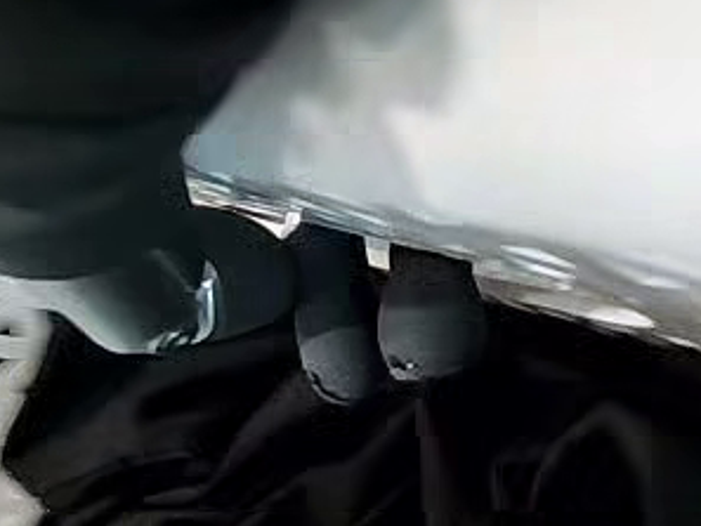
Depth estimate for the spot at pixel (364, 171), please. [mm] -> ~85mm
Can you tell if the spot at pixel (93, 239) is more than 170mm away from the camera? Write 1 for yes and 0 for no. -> 0
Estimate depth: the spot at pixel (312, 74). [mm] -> ~79mm
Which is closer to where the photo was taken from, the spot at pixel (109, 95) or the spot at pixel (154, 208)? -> the spot at pixel (109, 95)
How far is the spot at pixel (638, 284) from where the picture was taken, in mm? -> ~77mm
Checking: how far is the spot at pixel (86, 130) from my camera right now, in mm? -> ~72mm
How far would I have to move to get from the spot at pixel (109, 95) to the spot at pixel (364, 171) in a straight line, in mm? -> ~27mm
